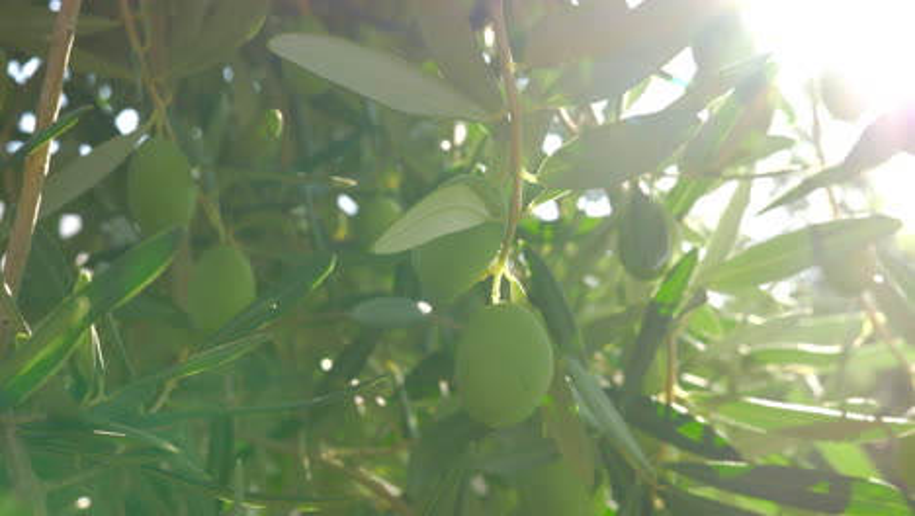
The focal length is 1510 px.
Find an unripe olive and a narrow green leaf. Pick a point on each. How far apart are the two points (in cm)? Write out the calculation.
Unripe olive: at (503, 364), depth ≈ 31.7 cm
Narrow green leaf: at (255, 407), depth ≈ 28.9 cm
Gap across the image ≈ 4.9 cm
Depth gap = 31.7 - 28.9 = 2.8 cm
Total distance = √(gap across the image² + depth gap²) = √(4.9² + 2.8²) = 5.6 cm
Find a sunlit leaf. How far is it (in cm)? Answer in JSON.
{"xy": [376, 77], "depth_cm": 31.6}
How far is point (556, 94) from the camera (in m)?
0.328
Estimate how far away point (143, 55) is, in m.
0.376
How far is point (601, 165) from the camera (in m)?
0.315
